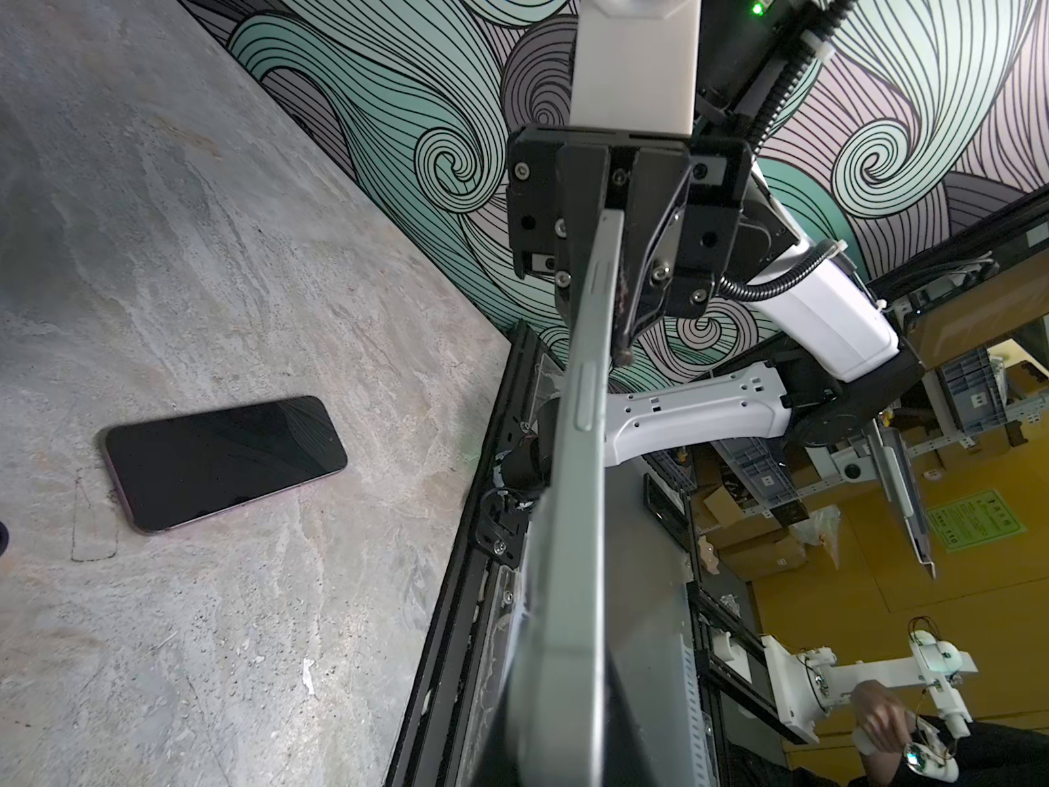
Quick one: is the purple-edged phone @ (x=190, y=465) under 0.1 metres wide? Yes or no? Yes.
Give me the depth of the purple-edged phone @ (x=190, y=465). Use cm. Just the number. 30.5
